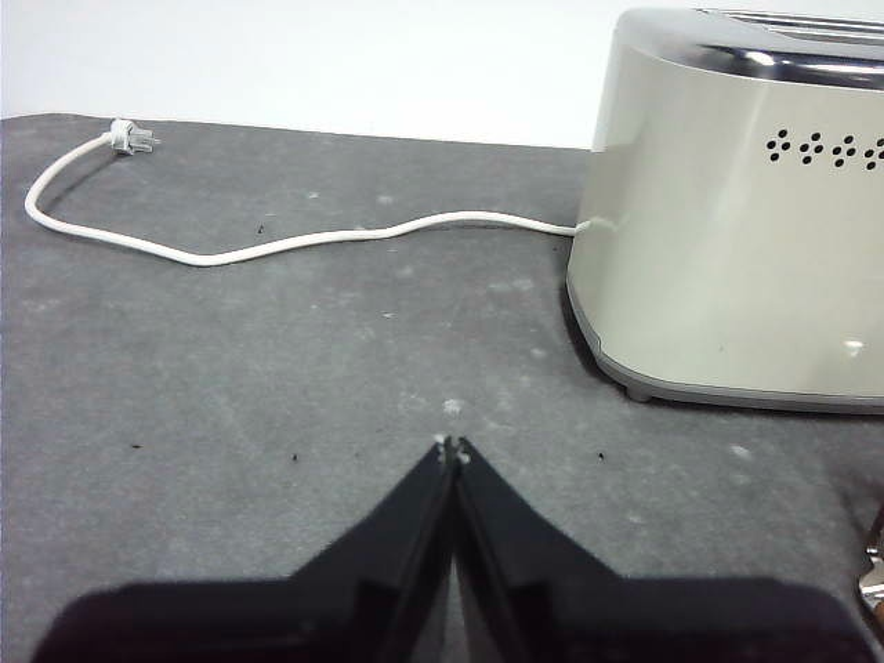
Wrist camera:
**Question:** Along the approach vector, what's the offset from the TCP to the toaster?
**Answer:** About 0.158 metres

**Question:** How big is the sideways gap from the hand to the toaster, and which way?
**Answer:** 0.121 metres to the right

